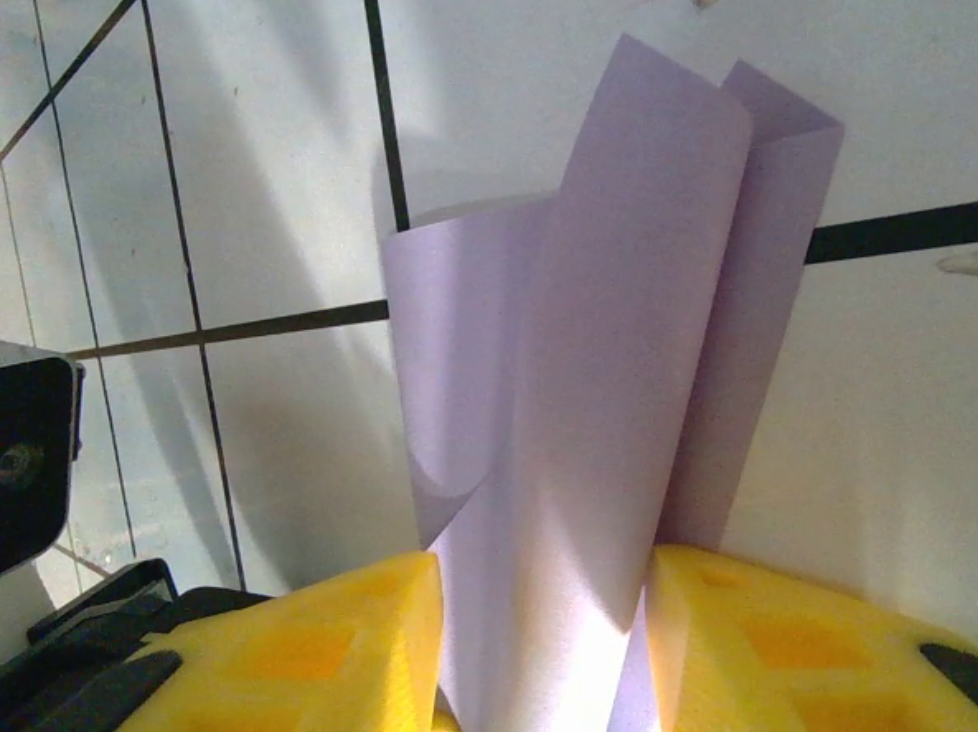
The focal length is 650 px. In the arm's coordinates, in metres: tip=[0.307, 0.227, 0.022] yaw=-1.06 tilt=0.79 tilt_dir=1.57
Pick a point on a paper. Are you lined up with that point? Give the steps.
Paper: pixel (551, 319)
Going straight down, the gripper lands at: (562, 572)
Offset right in the picture ~ 0.000 m
Offset up in the picture ~ 0.038 m
Picture right, in the arm's axes = (cos(yaw), sin(yaw)) = (cos(-1.06), sin(-1.06)) = (0.489, -0.872)
Picture up, in the arm's axes = (-sin(yaw), cos(yaw)) = (0.872, 0.489)
Move = offset right * picture right + offset up * picture up = 0.000 * (0.489, -0.872) + 0.038 * (0.872, 0.489) = (0.033, 0.019) m
Target = tip + move = (0.307, 0.227) + (0.033, 0.019) = (0.340, 0.246) m
Distance to move = sqrt(0.033**2 + 0.019**2) = 0.038 m
Lined up (within 0.02 m)? 0.038 >= 0.02, so no
